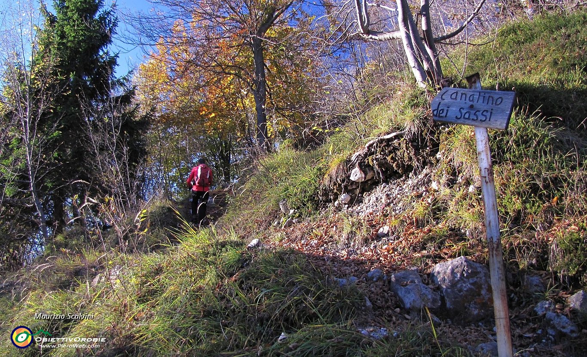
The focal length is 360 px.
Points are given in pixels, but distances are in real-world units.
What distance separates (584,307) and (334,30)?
561cm

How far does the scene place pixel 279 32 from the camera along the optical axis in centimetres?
1036

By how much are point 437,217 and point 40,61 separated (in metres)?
11.2

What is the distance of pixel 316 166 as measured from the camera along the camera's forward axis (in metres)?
6.04

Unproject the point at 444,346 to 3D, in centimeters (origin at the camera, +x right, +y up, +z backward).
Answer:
(112, -125, -265)

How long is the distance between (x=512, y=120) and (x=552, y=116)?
2.47 ft

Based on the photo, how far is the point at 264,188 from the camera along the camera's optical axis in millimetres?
7156

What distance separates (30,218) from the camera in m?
10.2

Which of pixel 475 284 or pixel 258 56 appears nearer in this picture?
pixel 475 284

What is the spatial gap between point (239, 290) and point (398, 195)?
2.53m

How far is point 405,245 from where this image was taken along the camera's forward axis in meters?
4.02

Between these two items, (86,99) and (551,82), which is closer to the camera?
(551,82)

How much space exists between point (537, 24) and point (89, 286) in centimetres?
828

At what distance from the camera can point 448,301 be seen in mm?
3201

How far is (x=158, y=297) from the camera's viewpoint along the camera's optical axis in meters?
3.73

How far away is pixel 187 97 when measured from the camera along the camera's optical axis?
11.1 meters

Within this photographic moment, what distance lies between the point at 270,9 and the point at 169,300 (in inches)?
338

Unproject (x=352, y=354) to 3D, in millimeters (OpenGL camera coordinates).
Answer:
(430, -1293, -2625)

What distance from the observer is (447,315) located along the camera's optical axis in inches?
125

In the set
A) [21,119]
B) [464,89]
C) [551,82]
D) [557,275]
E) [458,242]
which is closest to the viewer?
[464,89]

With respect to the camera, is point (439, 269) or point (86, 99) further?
point (86, 99)

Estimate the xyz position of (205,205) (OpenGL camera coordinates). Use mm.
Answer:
(-2098, -636, -8539)

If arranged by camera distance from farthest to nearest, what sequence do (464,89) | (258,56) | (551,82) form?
(258,56) > (551,82) > (464,89)
